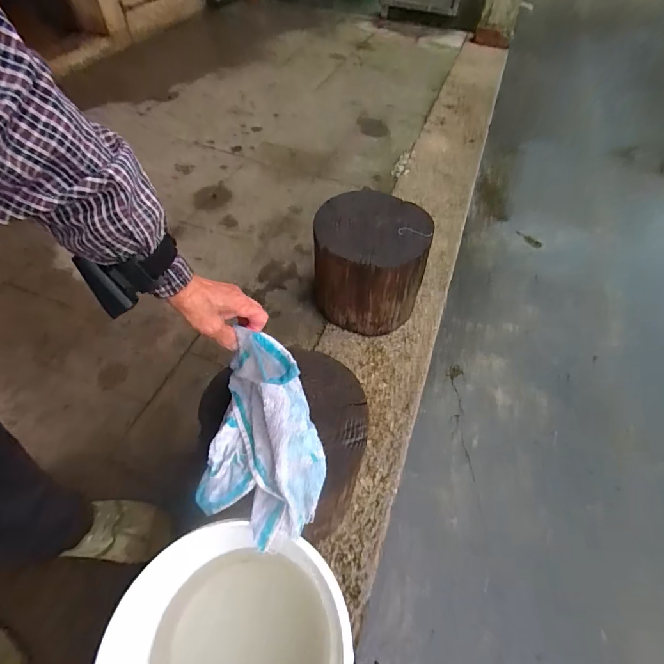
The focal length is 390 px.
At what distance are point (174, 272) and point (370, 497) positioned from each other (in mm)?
583

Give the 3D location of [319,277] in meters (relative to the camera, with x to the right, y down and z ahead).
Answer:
(-0.030, -0.129, 0.924)

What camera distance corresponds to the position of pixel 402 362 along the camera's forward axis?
0.96 meters

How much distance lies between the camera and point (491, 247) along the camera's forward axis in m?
1.42

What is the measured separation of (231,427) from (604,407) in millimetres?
1028

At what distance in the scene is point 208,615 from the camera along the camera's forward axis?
59.7cm

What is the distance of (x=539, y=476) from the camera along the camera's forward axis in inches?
35.92

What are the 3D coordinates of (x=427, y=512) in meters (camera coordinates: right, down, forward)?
(0.207, 0.391, 0.836)

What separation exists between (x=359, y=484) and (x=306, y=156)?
51.62 inches

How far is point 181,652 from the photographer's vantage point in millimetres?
564

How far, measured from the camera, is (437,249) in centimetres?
122.4

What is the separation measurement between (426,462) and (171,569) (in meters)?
0.59

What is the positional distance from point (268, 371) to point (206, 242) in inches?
37.04

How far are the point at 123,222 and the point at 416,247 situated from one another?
66.0 cm

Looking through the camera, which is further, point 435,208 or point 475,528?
point 435,208

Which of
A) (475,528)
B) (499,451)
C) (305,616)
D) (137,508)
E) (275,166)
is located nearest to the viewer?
(305,616)

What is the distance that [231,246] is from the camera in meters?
1.25

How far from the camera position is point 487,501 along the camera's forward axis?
86.7 centimetres

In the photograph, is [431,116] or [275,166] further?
[431,116]

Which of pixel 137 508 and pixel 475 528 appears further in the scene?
pixel 475 528

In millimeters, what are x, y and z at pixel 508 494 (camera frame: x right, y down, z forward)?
(402, 370, 882)

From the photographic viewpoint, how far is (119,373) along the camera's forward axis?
95.2cm

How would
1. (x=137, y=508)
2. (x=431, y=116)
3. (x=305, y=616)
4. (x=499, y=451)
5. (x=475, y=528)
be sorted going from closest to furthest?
(x=305, y=616) → (x=137, y=508) → (x=475, y=528) → (x=499, y=451) → (x=431, y=116)
